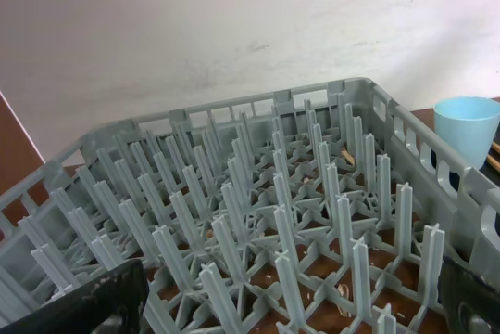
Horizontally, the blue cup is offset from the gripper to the right.
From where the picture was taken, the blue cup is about 36.2 cm away.
